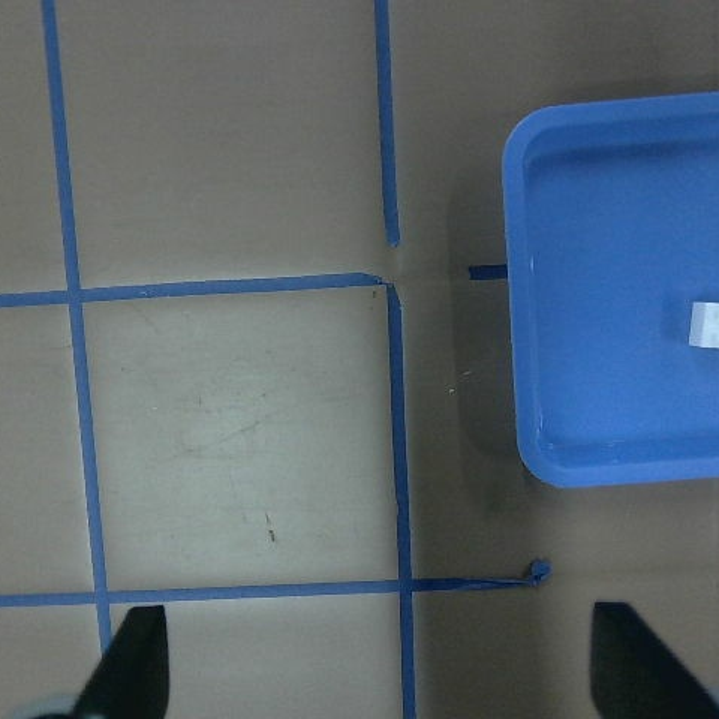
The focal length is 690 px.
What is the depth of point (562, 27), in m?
0.494
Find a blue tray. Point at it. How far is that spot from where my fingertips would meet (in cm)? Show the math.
Where the fingertips would meet: pixel (382, 611), depth ≈ 16.0 cm
Blue tray: pixel (656, 205), depth ≈ 50.6 cm
Ahead = object depth - fingertip depth = 50.6 - 16.0 = 34.6 cm
Right of the fingertips ≈ 22.6 cm
Down from the fingertips ≈ -17.1 cm
Distance = √(ahead² + right² + down²) = √(34.6² + 22.6² + (-17.1)²) = 44.7 cm
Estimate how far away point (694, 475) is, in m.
0.501
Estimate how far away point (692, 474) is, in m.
0.501
